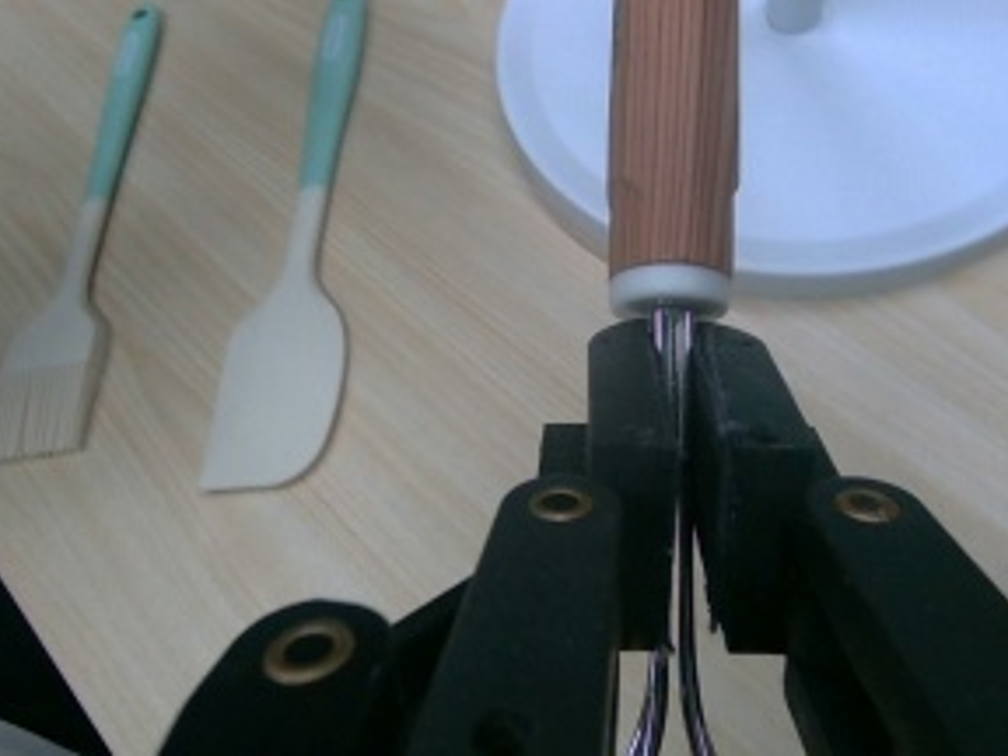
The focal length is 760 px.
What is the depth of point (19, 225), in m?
0.281
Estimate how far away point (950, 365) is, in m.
0.206
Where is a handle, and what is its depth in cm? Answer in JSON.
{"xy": [670, 110], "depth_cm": 9.6}
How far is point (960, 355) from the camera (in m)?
0.207
